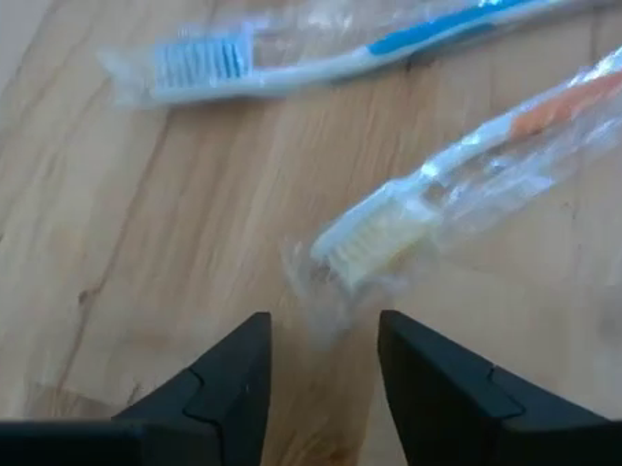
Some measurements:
In this image, the depth of the blue-handled toothbrush @ [330, 67] is roughly 14 cm.
Distance from the fingertips to the wrapped orange toothbrush @ [506, 163]: 7 cm.
The planar move that aligns the end effector with the blue-handled toothbrush @ [330, 67] is 0 cm right and 6 cm up.
